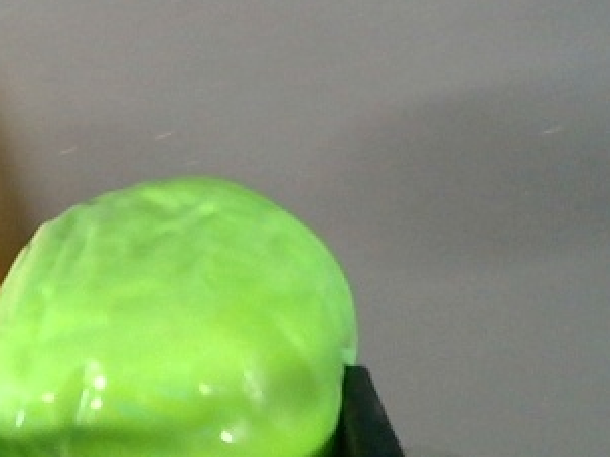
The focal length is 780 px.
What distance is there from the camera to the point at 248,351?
0.122 meters

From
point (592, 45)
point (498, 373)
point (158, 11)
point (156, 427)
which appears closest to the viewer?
point (156, 427)

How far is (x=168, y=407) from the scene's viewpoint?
4.57 inches

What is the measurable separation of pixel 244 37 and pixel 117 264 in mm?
206

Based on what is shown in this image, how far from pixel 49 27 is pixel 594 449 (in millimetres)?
316

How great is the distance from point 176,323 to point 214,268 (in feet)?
0.038

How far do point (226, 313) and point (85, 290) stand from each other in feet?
0.075

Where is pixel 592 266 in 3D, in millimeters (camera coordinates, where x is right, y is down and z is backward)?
(124, 15, -365)

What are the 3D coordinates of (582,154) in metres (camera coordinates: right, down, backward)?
(0.116, -0.032, -0.346)

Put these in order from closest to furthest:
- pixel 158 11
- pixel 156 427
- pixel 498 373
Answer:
pixel 156 427
pixel 158 11
pixel 498 373

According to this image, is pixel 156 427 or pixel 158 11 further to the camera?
pixel 158 11

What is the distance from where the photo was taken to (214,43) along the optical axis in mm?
314

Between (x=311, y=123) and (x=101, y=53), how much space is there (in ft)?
0.304

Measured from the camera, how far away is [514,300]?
36.8 cm

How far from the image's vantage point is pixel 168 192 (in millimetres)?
142

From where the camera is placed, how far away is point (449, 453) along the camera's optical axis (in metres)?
0.393

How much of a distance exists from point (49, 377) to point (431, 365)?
0.914 feet

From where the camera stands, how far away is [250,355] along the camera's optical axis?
0.402 ft

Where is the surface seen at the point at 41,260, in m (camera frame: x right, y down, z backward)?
(-0.046, 0.006, -0.132)

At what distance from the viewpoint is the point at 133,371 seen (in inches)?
4.59

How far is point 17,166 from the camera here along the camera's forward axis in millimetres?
324

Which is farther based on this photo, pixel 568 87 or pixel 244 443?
pixel 568 87
